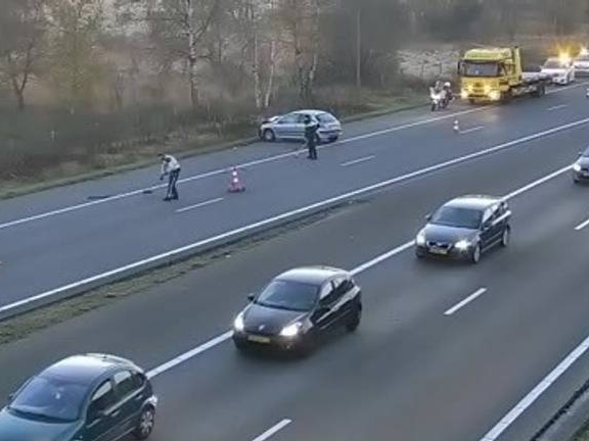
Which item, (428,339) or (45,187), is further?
(45,187)

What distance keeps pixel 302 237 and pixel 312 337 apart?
10578 millimetres

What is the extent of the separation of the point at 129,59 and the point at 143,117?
36.8ft

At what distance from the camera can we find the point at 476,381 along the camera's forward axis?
2011 centimetres

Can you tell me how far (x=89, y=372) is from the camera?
1696cm

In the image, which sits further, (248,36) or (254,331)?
(248,36)

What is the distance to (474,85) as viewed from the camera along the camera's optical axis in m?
62.9

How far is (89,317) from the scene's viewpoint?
2433 cm

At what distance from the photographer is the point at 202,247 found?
30.7 metres

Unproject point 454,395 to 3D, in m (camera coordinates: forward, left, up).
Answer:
(19.39, -2.52, -2.76)

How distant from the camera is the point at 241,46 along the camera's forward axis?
62.9m

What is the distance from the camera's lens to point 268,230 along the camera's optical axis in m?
32.9

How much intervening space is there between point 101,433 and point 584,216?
20.6 metres

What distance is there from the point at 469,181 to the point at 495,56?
23.9 m

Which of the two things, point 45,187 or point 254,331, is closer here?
point 254,331

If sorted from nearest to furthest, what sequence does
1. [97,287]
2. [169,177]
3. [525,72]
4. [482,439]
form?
[482,439] → [97,287] → [169,177] → [525,72]

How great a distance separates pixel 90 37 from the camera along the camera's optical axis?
184ft

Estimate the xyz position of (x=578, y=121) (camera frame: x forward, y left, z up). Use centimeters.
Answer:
(5533, -1277, 444)

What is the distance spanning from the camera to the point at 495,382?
2006cm

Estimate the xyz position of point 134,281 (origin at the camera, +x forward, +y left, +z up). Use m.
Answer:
(27.32, 3.55, -1.35)

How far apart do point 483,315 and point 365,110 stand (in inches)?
1452

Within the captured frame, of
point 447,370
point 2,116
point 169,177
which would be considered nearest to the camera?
point 447,370

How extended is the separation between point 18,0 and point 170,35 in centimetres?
736
